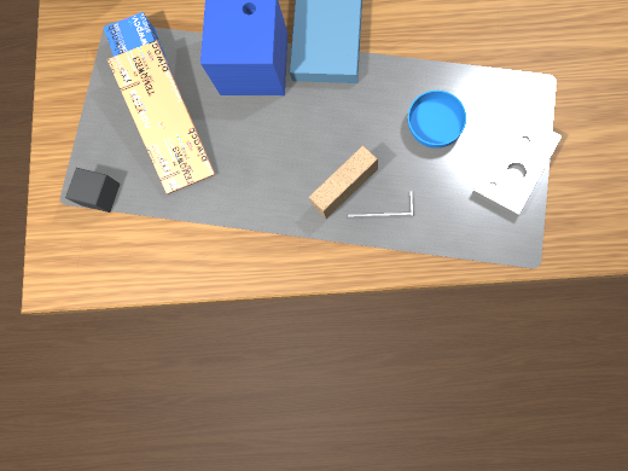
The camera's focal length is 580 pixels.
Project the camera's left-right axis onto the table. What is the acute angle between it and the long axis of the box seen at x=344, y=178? 44°.
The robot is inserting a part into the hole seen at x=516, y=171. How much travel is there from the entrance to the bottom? 0.009 m.
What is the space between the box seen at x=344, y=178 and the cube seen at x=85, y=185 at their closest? 0.199 m.
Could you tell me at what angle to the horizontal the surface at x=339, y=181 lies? 1°.
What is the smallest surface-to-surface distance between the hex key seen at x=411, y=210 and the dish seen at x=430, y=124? 0.049 m.
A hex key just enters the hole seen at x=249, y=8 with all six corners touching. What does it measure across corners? 0.013 m.
